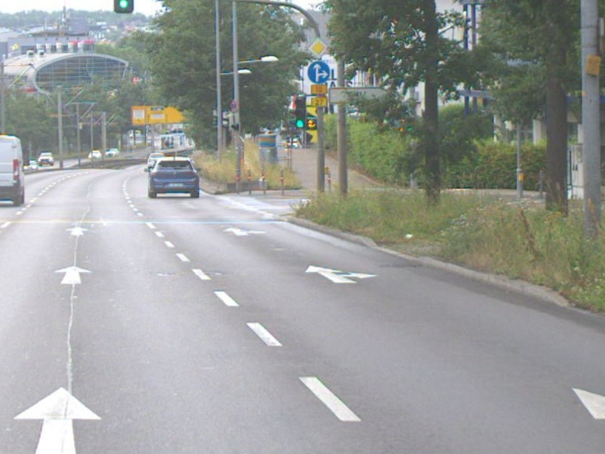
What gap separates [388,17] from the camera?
4834 cm

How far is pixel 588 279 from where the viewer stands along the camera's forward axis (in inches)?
1090

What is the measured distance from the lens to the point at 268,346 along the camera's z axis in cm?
2078

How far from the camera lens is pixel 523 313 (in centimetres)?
2522

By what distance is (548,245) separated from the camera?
31.8 meters

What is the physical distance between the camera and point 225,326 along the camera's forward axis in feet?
76.7

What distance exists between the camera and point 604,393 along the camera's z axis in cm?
1703

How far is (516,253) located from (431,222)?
1306cm

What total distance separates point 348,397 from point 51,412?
210 centimetres

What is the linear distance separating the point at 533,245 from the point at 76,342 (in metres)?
13.7

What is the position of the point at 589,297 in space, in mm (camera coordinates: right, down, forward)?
(2869, 696, 26952)

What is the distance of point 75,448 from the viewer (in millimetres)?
13577

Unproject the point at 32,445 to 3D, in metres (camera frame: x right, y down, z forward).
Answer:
(-1.40, 1.12, 13.72)

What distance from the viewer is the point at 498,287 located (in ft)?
97.7

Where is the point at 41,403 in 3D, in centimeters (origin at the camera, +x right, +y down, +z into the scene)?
(-157, 106, 1597)
